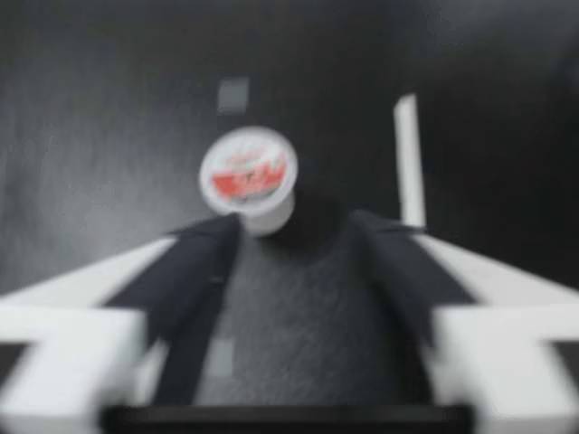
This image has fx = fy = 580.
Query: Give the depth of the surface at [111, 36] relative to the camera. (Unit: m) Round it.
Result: About 0.39 metres.
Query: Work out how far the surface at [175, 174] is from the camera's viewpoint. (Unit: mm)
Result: Maybe 344 millimetres.
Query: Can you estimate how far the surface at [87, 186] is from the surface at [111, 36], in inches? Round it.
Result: roughly 4 inches
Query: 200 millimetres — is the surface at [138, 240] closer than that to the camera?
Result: No.
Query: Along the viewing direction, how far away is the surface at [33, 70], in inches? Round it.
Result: Its depth is about 15 inches.
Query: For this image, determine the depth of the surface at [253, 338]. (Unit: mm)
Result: Around 299 millimetres.
